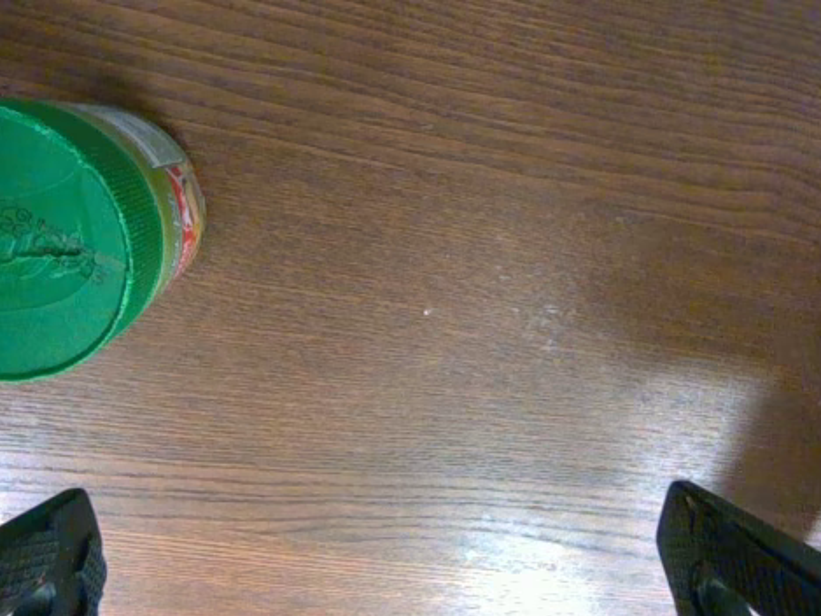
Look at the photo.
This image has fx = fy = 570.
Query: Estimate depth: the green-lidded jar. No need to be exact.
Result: 0.13 meters
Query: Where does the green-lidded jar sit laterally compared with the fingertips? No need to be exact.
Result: Left 0.08 meters
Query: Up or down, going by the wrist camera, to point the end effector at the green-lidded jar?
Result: Up
